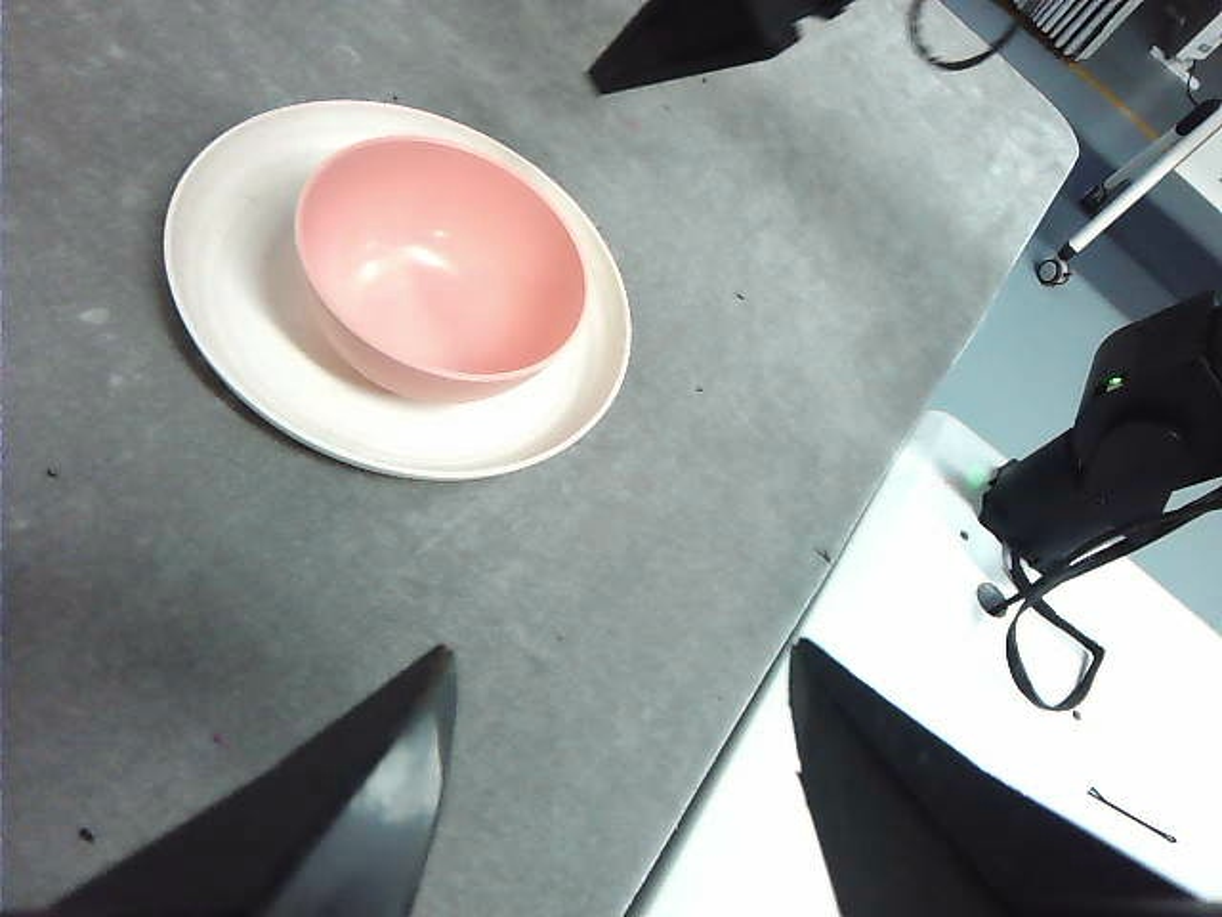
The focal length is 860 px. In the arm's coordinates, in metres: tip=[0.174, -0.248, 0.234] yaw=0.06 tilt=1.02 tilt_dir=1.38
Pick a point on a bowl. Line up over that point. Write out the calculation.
Bowl: at (443, 268)
Spot straight below the gripper: (393, 903)
Gap right in the picture ≈ -0.019 m (as if seen from straight overhead; perspective puts the point's pixel right of the landing spot)
Gap up in the picture ≈ 0.266 m
Picture right, in the arm's axes = (cos(yaw), sin(yaw)) = (cos(0.06), sin(0.06)) = (0.998, 0.060)
Picture up, in the arm's axes = (-sin(yaw), cos(yaw)) = (-0.060, 0.998)
Move = gap right · picture right + gap up · picture up = -0.019 · (0.998, 0.060) + 0.266 · (-0.060, 0.998) = (-0.035, 0.264) m
New position = tip + move = (0.174, -0.248) + (-0.035, 0.264) = (0.139, 0.016) m
Distance to move = √((-0.035)² + 0.264²) = 0.266 m
Lined up before the move (within 0.02 m)? 0.266 ≥ 0.02, so no
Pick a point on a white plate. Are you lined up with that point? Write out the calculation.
White plate: at (243, 297)
Spot straight below the gripper: (393, 903)
Gap right in the picture ≈ -0.097 m
Gap up in the picture ≈ 0.217 m
Picture right, in the arm's axes = (cos(yaw), sin(yaw)) = (cos(0.06), sin(0.06)) = (0.998, 0.060)
Picture up, in the arm's axes = (-sin(yaw), cos(yaw)) = (-0.060, 0.998)
Move = gap right · picture right + gap up · picture up = -0.097 · (0.998, 0.060) + 0.217 · (-0.060, 0.998) = (-0.110, 0.211) m
New position = tip + move = (0.174, -0.248) + (-0.110, 0.211) = (0.064, -0.037) m
Distance to move = √((-0.110)² + 0.211²) = 0.238 m
Lined up (within 0.02 m)? 0.238 ≥ 0.02, so no
